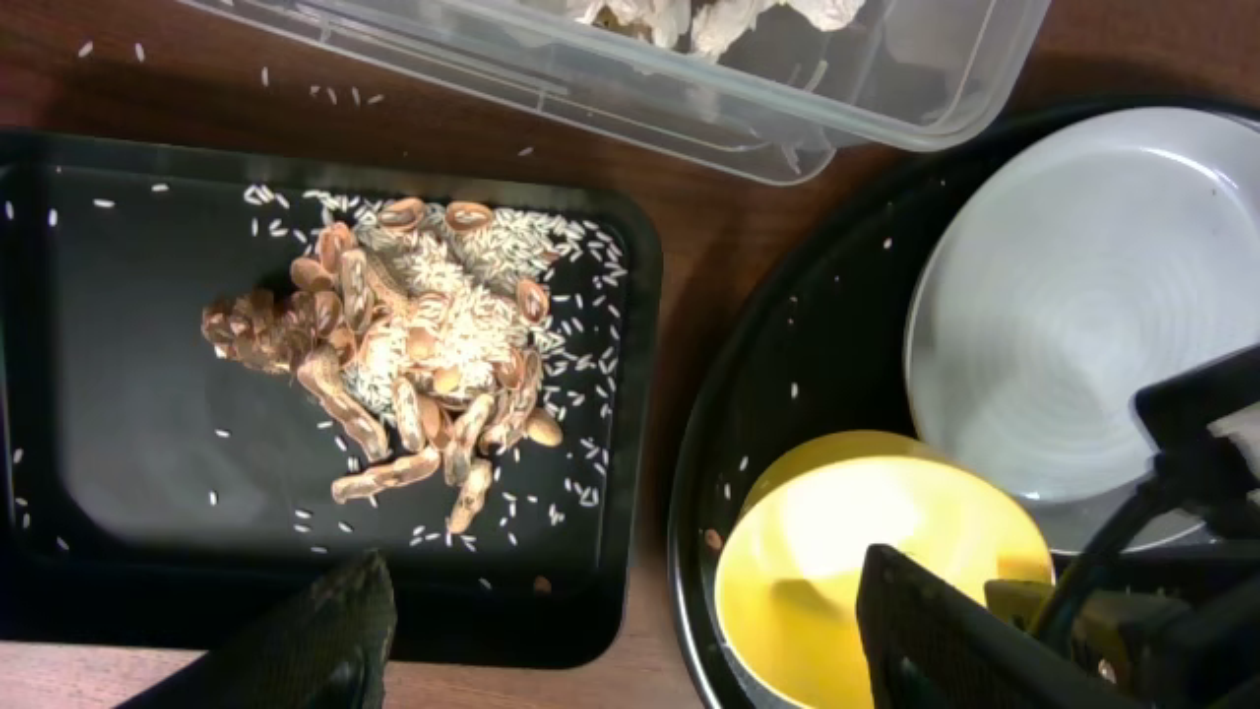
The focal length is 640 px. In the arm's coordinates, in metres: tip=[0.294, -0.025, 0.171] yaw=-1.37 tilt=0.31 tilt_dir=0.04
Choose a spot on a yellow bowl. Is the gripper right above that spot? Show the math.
Yellow bowl: at (859, 491)
Spot straight below the gripper: (607, 373)
Offset right in the image ≈ 0.108 m
Offset up in the image ≈ -0.050 m
Image right, in the arm's axes = (cos(yaw), sin(yaw)) = (cos(-1.37), sin(-1.37)) = (0.199, -0.980)
Image up, in the arm's axes = (-sin(yaw), cos(yaw)) = (0.980, 0.199)
Move = offset right * image right + offset up * image up = 0.108 * (0.199, -0.980) + (-0.050) * (0.980, 0.199) = (-0.028, -0.116) m
Goal = tip + move = (0.294, -0.025) + (-0.028, -0.116) = (0.266, -0.141) m
Distance to move = sqrt((-0.028)^2 + (-0.116)^2) = 0.119 m
Lined up (within 0.02 m)? 0.119 >= 0.02, so no
